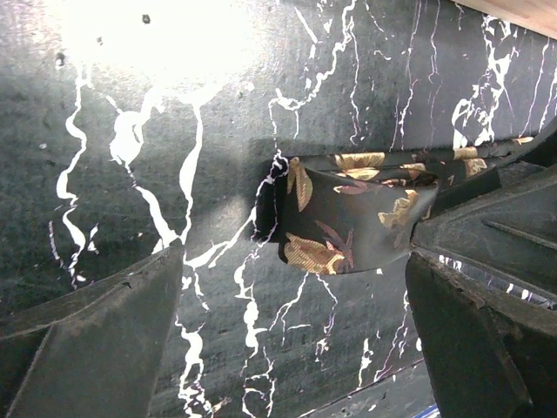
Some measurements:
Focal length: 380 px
farther object (the surface at (122, 362) | the surface at (512, 208)) - The surface at (512, 208).
direct distance the surface at (383, 400)–the surface at (131, 91) - 29.4 cm.
the surface at (251, 192) depth estimate - 18.6 cm.
the surface at (524, 21) vs the surface at (131, 91) nearer - The surface at (131, 91).
less depth (the surface at (383, 400) vs the surface at (429, 200)) - The surface at (429, 200).
